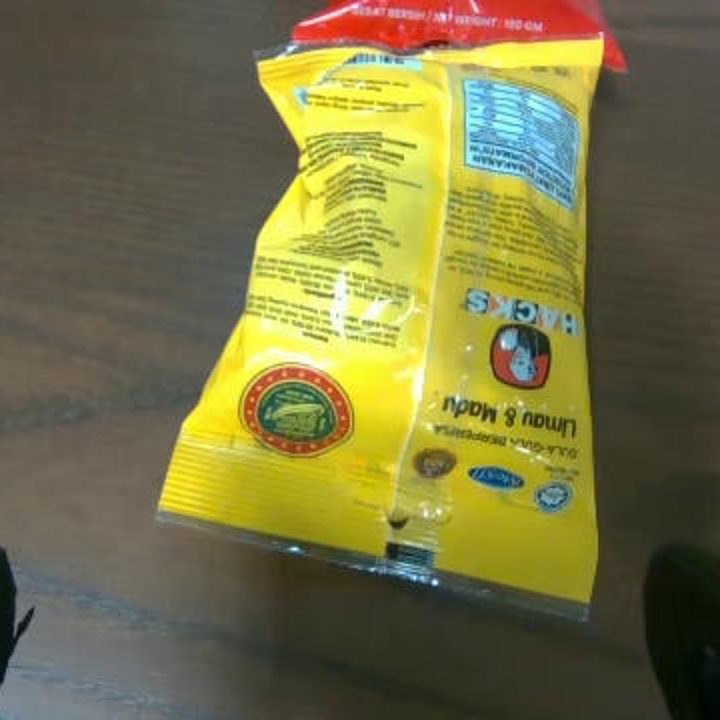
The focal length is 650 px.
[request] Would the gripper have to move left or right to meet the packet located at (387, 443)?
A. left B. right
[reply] B.
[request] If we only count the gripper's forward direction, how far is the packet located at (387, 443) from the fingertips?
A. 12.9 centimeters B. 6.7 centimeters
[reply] B.
